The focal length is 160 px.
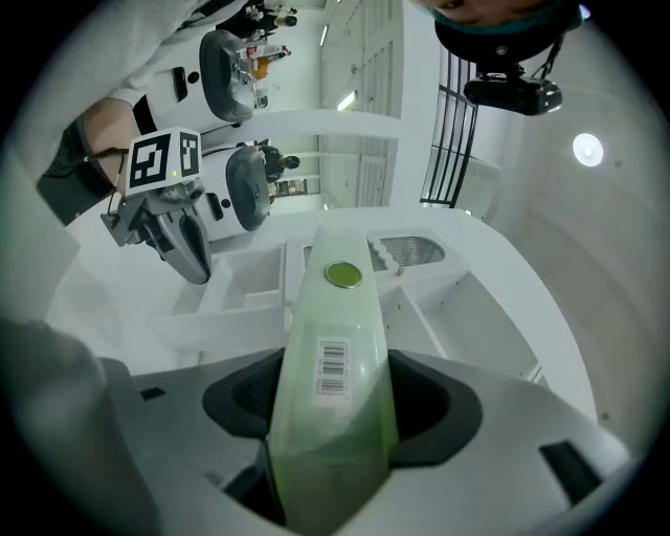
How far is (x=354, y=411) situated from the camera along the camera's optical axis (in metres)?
0.064

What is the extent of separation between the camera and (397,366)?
84 mm

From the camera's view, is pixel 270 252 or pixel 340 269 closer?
pixel 340 269

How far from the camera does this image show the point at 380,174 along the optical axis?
195.2 cm

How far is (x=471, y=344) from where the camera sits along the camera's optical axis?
1.499ft

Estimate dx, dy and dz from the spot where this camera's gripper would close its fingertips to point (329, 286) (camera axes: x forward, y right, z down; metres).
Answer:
(0.010, 0.001, -0.040)

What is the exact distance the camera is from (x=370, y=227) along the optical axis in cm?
133.0

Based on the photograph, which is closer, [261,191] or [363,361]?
[363,361]

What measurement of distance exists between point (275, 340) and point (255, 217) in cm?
75.0

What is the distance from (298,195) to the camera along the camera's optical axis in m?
5.909

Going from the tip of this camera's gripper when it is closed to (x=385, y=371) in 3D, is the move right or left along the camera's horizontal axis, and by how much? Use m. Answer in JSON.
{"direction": "right", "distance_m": 0.036}

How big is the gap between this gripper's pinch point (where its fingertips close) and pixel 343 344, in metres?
0.020

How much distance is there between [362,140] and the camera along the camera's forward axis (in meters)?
2.175

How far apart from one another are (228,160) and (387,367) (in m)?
1.024

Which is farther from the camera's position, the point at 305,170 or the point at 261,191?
the point at 305,170

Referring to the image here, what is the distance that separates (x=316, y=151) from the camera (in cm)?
424.0

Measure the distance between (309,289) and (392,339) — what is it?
0.489 metres

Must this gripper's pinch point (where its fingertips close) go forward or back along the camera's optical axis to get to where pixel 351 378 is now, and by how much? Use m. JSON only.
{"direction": "back", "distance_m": 0.030}

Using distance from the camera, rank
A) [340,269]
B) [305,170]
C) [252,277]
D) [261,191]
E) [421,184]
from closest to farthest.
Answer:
[340,269]
[252,277]
[261,191]
[421,184]
[305,170]

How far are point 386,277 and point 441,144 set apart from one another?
8.294ft

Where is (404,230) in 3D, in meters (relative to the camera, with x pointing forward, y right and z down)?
(0.656, 0.295, -0.168)

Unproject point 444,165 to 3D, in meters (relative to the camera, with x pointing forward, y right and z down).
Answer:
(1.839, 1.585, -1.532)

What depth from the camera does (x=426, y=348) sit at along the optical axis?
12.78 inches

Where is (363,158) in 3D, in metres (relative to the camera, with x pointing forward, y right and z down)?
(2.312, 0.438, -1.846)

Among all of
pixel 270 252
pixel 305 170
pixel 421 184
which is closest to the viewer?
pixel 270 252

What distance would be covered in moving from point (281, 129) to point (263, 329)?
1591 mm

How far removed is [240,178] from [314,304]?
2.986 feet
